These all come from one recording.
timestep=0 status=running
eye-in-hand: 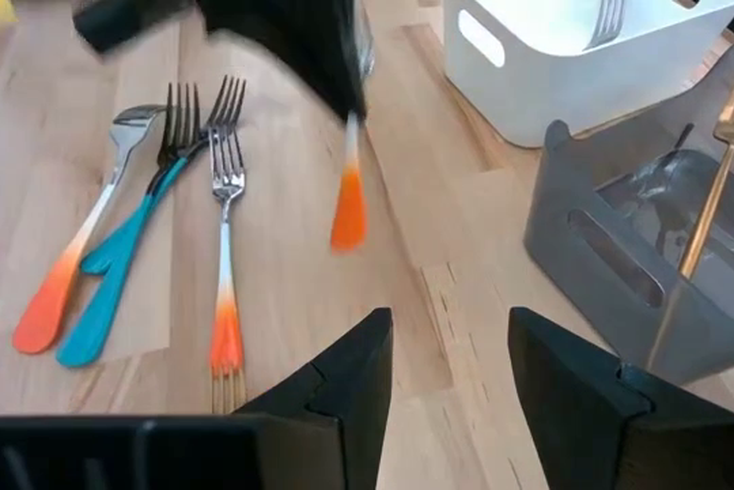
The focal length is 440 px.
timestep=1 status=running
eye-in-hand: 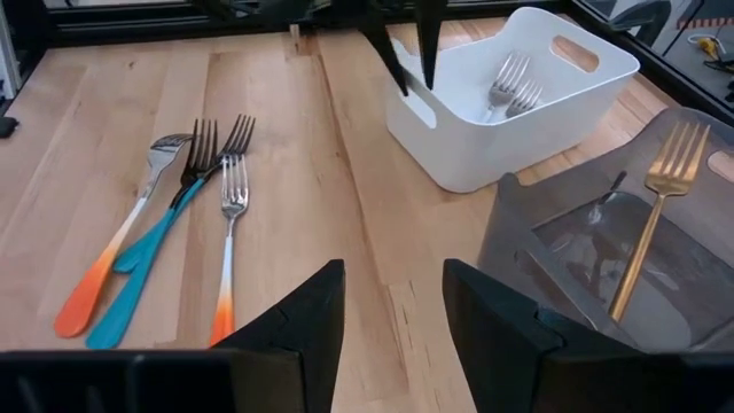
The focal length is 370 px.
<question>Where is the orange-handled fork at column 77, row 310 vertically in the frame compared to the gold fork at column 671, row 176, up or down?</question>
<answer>down</answer>
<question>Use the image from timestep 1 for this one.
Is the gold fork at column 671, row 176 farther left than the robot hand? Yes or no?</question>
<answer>no</answer>
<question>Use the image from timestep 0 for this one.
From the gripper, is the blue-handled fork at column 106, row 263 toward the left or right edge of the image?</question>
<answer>left</answer>
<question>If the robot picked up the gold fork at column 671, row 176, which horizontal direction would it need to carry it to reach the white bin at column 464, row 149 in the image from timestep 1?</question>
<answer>left</answer>
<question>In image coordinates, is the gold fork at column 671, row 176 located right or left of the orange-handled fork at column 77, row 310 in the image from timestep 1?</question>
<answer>right</answer>
